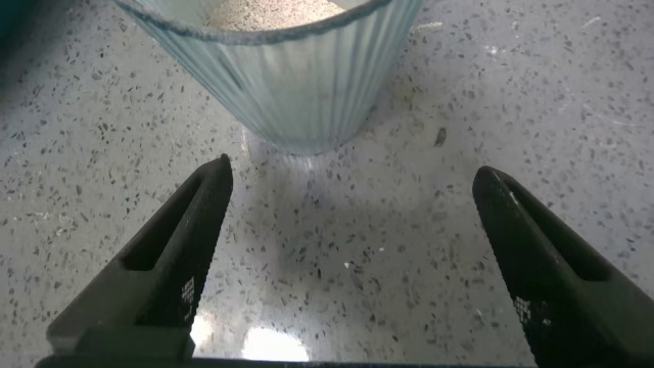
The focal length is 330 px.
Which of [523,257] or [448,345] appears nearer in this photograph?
[523,257]

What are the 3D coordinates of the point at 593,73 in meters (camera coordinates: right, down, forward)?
(0.138, -0.059, 0.169)

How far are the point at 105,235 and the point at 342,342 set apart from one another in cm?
12.4

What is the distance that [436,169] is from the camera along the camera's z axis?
0.532 feet

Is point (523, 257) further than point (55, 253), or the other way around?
point (55, 253)

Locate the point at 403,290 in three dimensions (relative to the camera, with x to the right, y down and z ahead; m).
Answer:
(0.036, 0.048, 0.153)

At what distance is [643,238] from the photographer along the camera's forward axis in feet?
0.509

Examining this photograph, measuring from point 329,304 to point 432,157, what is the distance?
86 mm

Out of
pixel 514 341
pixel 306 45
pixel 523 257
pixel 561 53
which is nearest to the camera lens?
pixel 306 45

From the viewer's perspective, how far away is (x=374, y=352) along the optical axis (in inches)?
5.86

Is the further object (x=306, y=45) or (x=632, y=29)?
(x=632, y=29)

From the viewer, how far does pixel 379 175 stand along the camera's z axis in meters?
0.162

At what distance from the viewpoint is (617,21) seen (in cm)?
17.3

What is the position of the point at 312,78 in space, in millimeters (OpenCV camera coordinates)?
(-3, -26, 79)

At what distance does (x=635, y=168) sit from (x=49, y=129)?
0.964 ft

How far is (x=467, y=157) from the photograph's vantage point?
0.534ft

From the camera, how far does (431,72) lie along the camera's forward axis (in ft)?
0.558

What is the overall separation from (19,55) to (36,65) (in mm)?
11

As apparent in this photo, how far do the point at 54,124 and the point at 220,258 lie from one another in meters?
0.112

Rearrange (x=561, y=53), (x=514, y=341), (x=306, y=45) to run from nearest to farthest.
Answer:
1. (x=306, y=45)
2. (x=514, y=341)
3. (x=561, y=53)

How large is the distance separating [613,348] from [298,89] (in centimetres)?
8.4

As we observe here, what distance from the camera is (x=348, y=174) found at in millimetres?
162

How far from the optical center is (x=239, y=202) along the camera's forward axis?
0.528 ft
